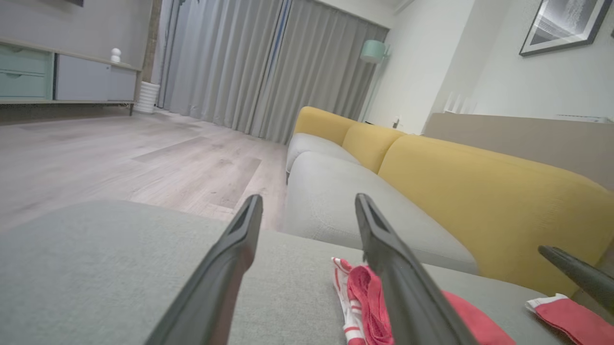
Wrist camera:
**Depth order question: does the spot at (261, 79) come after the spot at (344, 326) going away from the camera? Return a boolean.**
True

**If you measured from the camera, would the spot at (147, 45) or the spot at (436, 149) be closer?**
spot at (436, 149)

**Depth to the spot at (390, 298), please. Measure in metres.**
0.071

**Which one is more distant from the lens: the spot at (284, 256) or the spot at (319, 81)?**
spot at (319, 81)

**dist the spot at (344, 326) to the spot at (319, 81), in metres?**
3.645

